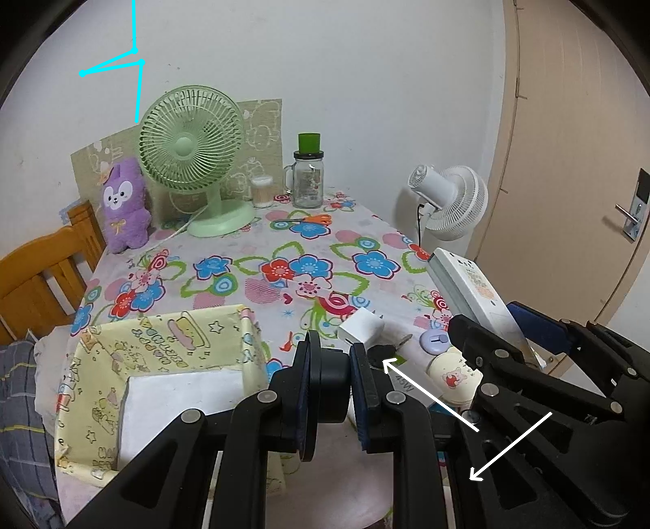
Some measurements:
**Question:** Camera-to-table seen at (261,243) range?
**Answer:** 47.0cm

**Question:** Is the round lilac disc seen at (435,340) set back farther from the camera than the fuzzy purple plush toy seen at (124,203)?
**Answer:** No

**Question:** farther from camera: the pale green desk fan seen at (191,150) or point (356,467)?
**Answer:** The pale green desk fan seen at (191,150)

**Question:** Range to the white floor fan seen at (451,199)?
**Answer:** 72.4cm

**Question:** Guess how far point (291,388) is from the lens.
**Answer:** 8.1cm

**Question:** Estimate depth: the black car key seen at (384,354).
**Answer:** 28.4cm

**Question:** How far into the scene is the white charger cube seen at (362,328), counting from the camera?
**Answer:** 28.9cm

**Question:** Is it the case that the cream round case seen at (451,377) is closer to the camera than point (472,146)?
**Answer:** Yes

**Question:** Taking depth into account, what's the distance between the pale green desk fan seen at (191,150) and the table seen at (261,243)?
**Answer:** 22.5cm

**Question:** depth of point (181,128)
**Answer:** 30.8cm

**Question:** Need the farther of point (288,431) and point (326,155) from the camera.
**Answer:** Point (326,155)

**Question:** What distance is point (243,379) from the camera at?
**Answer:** 15.9cm

